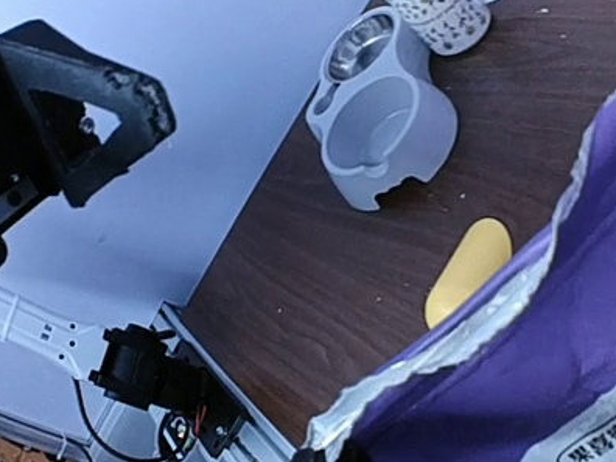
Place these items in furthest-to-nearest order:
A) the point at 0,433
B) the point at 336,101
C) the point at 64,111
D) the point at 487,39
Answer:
the point at 0,433, the point at 336,101, the point at 487,39, the point at 64,111

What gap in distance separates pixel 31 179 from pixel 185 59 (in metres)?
0.603

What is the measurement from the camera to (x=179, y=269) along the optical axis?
0.797 m

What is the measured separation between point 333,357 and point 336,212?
178 mm

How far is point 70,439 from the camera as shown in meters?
0.750

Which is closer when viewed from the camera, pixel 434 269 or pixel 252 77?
pixel 434 269

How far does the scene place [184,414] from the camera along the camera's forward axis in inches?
23.83

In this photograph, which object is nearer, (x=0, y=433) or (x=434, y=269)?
(x=434, y=269)

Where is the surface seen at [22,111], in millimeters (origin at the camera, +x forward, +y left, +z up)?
(155, 96, 38)

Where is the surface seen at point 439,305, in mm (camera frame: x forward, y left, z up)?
(400, -102, -59)

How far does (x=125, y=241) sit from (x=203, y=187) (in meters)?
0.144

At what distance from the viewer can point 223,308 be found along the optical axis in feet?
2.236

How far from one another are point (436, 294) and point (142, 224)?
491mm

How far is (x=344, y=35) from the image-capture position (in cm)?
68.7

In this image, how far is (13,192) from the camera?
17.1cm

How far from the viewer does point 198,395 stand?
599 millimetres

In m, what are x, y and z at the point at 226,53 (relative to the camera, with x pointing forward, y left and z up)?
(0.760, 0.125, 0.266)

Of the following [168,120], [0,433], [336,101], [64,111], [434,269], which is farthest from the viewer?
[0,433]

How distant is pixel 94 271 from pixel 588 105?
66.6cm

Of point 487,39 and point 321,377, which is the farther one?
point 487,39

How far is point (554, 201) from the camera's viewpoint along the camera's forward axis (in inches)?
15.95

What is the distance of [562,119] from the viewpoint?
432 mm

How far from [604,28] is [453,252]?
10.58 inches
